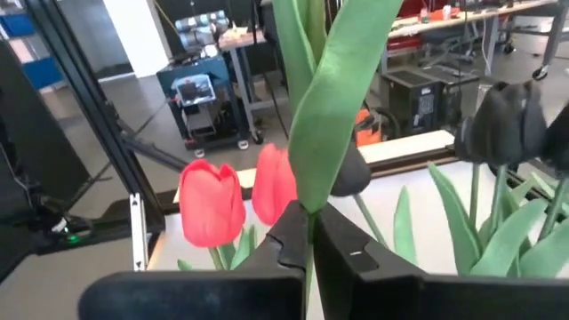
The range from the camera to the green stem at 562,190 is 15.7 centimetres.
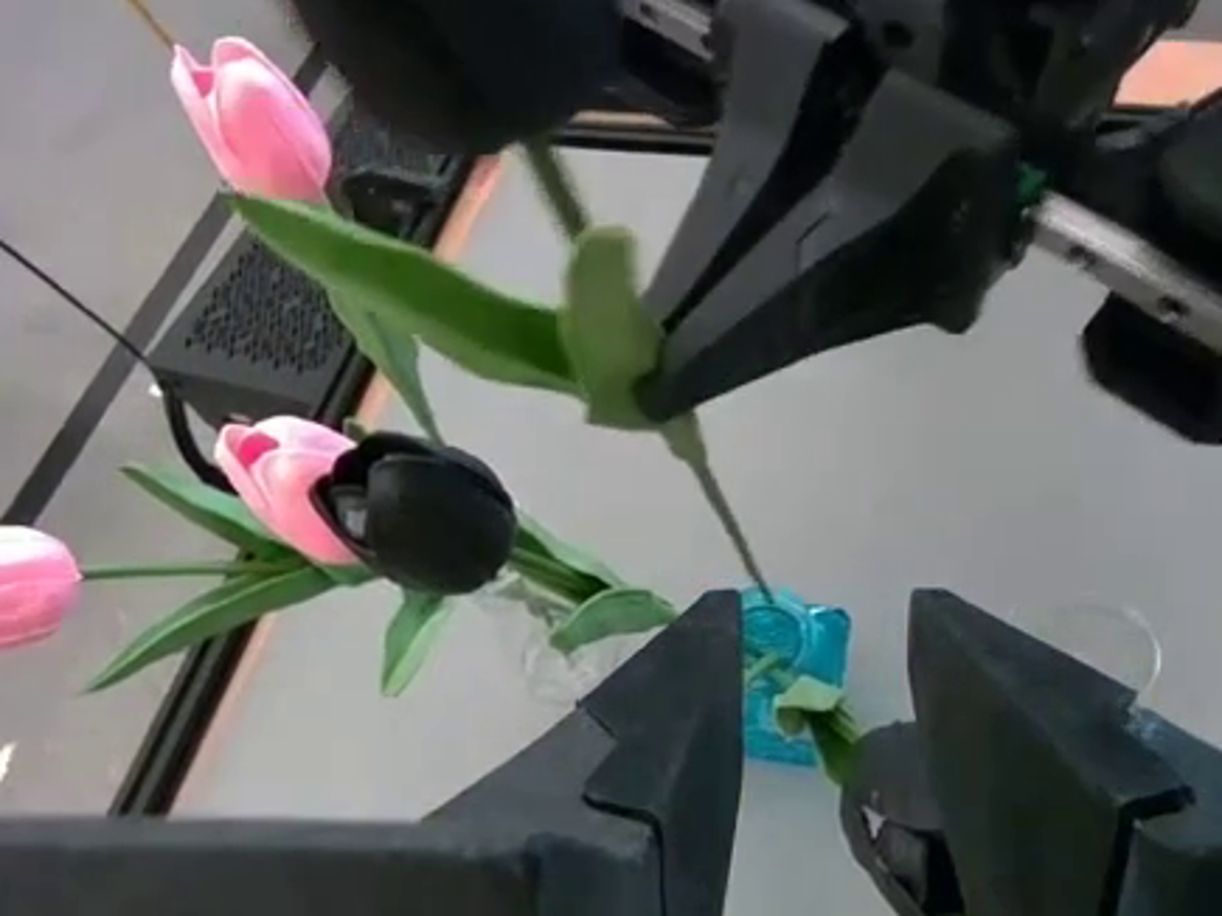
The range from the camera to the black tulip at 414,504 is 18.9 centimetres.
